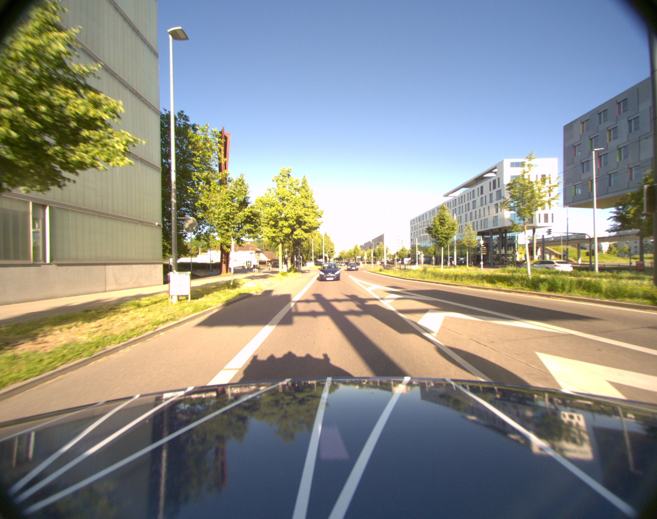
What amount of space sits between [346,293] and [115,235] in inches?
474

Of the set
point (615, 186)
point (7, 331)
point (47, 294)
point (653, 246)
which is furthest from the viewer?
point (615, 186)

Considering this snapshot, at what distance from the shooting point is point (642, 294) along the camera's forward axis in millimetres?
6701

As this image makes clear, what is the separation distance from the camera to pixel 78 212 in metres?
9.87

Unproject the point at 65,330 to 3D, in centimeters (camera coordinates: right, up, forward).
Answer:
(-646, -167, 564)

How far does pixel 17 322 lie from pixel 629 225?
46.8 meters

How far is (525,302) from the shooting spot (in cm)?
814

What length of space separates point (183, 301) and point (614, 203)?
44551mm

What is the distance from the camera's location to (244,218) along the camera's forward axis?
43.4 feet

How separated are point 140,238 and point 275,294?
329 inches

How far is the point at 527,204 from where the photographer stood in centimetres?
1256

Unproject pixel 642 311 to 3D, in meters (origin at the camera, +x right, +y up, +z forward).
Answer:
(8.11, -1.27, 5.99)

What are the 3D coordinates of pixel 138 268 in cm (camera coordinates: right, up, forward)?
(-1071, -34, 1292)

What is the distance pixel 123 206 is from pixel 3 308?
6373 mm

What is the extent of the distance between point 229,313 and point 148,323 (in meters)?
2.24

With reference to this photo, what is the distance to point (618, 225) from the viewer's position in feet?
86.1

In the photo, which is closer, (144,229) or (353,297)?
(353,297)

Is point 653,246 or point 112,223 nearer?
point 653,246

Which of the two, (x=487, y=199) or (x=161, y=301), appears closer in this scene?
(x=161, y=301)

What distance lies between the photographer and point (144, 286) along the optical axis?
13290 millimetres

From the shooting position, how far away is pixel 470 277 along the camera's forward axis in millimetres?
14847

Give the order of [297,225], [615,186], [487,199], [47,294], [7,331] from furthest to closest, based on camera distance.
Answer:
[487,199], [615,186], [297,225], [47,294], [7,331]

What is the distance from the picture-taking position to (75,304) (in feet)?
28.5
